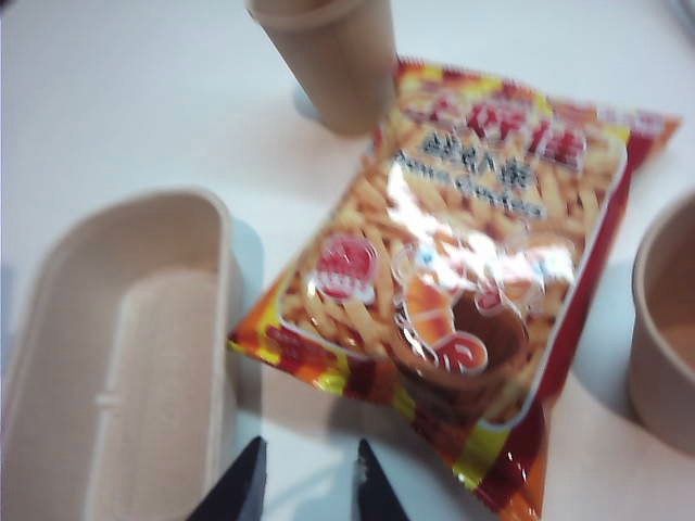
I want to know how far point column 103, row 357 is from the camera.
Roughly 27.8 cm
Determine the distance from point column 342, row 490 to point column 273, row 202.
Roughly 17.0 cm
How much distance separates the camera from point column 674, row 498?
Roughly 17.6 cm
closest to cam between point column 389, row 216 and point column 273, row 202?
Point column 389, row 216
Measure how far point column 103, row 357 and point column 389, row 216 are from each other.
Roughly 18.7 cm
Can you tell me which is farther away, point column 135, row 375 or point column 342, row 490?
Point column 135, row 375
